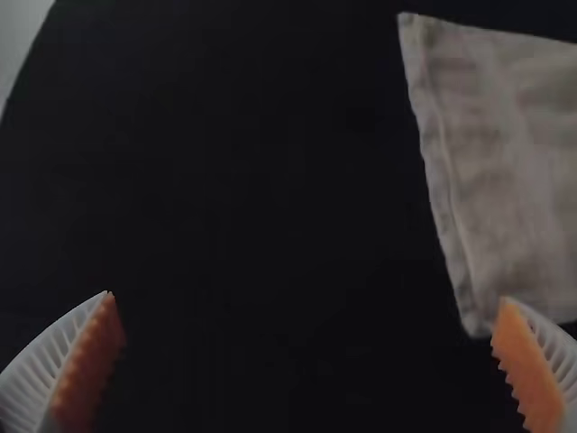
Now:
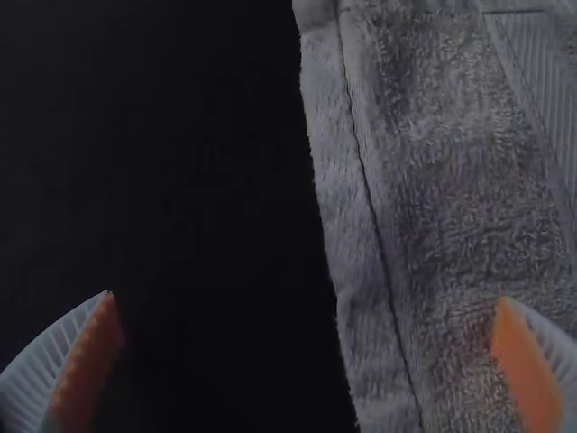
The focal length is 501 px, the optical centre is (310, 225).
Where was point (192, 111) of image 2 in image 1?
[357, 39]
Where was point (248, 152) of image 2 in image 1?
[376, 52]
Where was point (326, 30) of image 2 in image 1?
[403, 27]
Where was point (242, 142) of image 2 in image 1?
[374, 49]
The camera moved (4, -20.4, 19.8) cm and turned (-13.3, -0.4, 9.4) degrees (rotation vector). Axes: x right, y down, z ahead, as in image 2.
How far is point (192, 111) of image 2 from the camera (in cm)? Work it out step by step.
In image 1: (357, 39)
Lens distortion: too large to triangulate
Depth by eye ≈ 13.0 cm
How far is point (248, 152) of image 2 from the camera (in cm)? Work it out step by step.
In image 1: (376, 52)
Lens distortion: too large to triangulate
Depth by eye ≈ 12.6 cm
